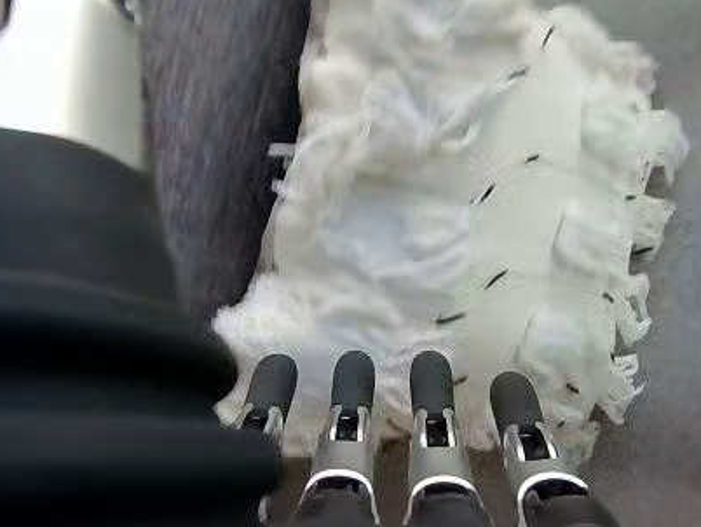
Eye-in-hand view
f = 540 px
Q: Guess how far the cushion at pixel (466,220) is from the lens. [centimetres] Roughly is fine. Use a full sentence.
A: Seen from the camera, the cushion at pixel (466,220) lies at a depth of 31 cm.
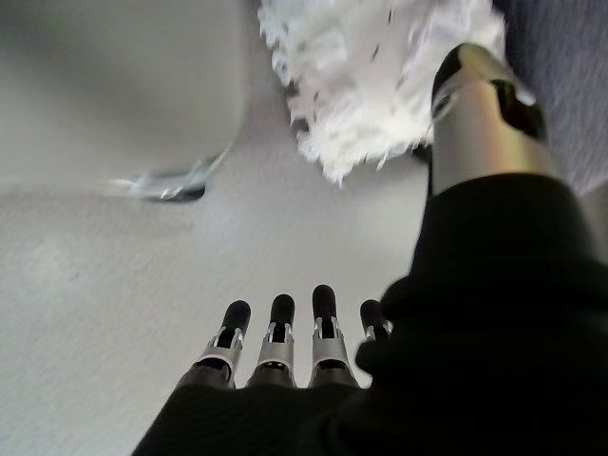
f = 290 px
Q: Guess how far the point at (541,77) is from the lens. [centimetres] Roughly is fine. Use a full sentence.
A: Seen from the camera, the point at (541,77) lies at a depth of 37 cm.
